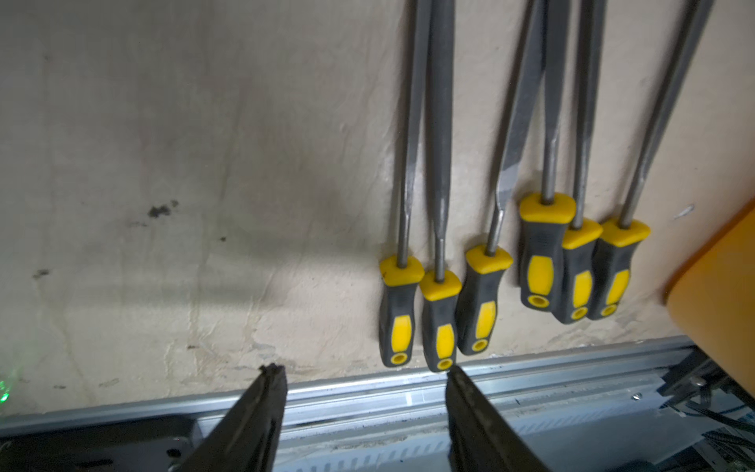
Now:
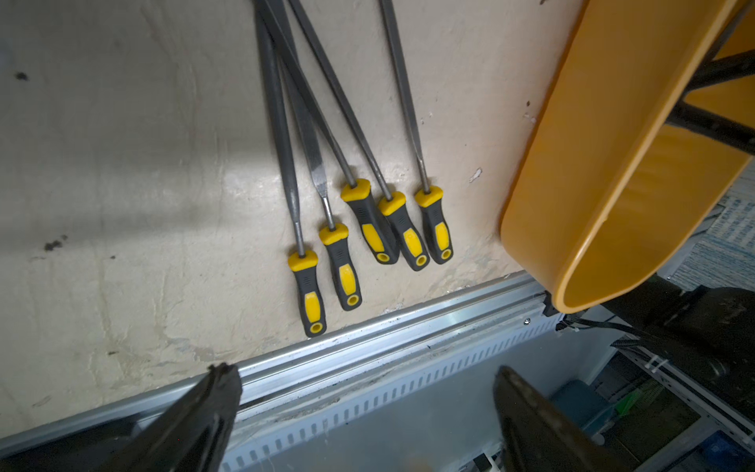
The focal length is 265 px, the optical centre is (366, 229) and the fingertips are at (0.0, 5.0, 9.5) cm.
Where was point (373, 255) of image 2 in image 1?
[521, 294]
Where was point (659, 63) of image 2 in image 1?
out of view
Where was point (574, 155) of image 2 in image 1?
out of view
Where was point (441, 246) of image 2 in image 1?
[609, 299]
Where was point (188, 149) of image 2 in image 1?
[357, 108]
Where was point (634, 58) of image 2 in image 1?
out of view
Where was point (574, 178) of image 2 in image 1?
out of view
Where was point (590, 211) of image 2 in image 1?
out of view
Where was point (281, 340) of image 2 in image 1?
[369, 365]
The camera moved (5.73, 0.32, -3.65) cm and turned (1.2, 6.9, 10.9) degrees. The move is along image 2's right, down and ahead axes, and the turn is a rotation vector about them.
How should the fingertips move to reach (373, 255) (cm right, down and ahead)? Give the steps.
In image 1: (521, 294)
Lens distortion: small
Corrected for the turn = (521, 294) rotated by (-1.2, -6.9, -10.9) degrees = (491, 270)
Shift in x = 491 - 373 = 118 px
Pixels from centre = 491 - 366 = 125 px
Depth = (focal length * move right - pixels from centre * move ahead) / shift = (265 * 5.73 - 125 * (-3.65)) / 118 = (1518.45 - (-456.25)) / 118 = 1974.7 / 118 = 16.7 cm
Right of the camera = (x - centre x) * depth / focal length = (373 - 366) * 16.7 / 265 = 0.4 cm
Down from the camera = (y - centre y) * depth / focal length = (255 - 229) * 16.7 / 265 = 1.6 cm
Offset = (right, down, depth) - fingertips = (0.4, 1.6, 16.7) - (0.0, 5.0, 9.5) = (0.4, -3.4, 7.2) cm
Between the fingers? no
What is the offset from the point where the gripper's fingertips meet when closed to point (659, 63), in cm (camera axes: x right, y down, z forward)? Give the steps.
In image 1: out of view, so can't triangulate
Estimated depth ~ 11.6 cm
Right of the camera ~ 12.9 cm
Down from the camera ~ -6.8 cm
Offset = (right, down, depth) - fingertips = (12.9, -6.8, 11.6) - (0.0, 5.0, 9.5) = (12.9, -11.8, 2.1) cm
Between the fingers? no
